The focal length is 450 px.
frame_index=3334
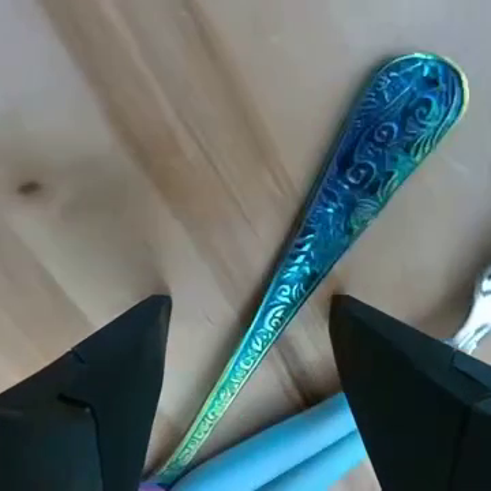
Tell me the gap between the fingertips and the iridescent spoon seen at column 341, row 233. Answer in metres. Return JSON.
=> {"estimate_m": 0.030}
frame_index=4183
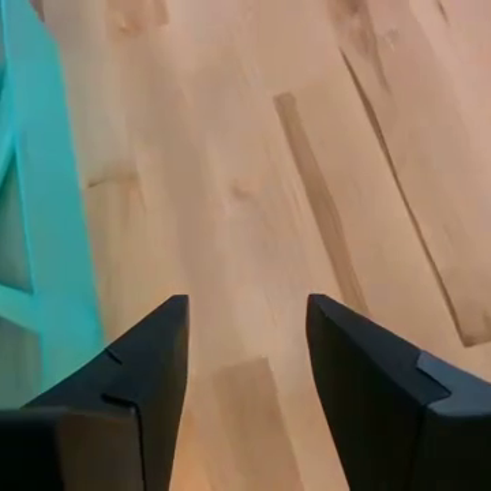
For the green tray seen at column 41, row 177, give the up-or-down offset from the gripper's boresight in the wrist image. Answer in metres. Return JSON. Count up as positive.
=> {"up_m": 0.010}
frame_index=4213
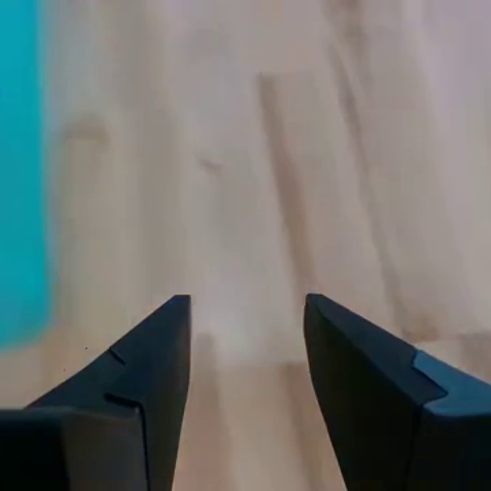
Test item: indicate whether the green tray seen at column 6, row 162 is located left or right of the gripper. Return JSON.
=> {"estimate": "left"}
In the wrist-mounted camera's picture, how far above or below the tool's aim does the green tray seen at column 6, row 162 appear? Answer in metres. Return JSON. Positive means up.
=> {"up_m": 0.010}
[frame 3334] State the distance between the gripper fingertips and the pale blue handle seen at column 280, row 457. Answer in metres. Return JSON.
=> {"estimate_m": 0.043}
